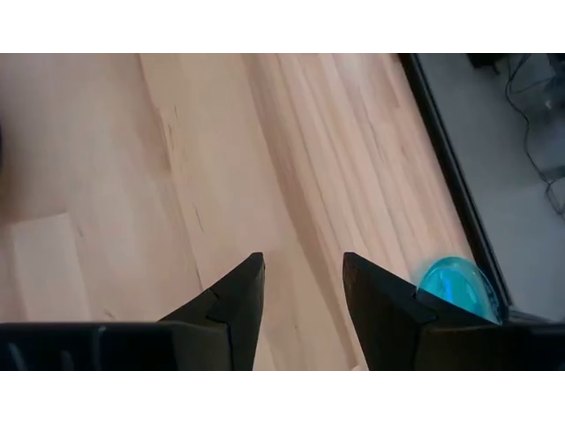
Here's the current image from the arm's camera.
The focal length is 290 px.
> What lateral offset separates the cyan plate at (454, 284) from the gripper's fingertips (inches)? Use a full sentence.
Lining my fingers up with the cyan plate at (454, 284) takes a sideways move of 9in right.
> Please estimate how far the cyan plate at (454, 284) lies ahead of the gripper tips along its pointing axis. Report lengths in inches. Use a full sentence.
The along-axis distance from the fingertips to the cyan plate at (454, 284) works out to 10in.
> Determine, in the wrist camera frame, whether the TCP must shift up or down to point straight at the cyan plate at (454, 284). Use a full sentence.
The gripper, to aim squarely at the cyan plate at (454, 284), must move in the image down.
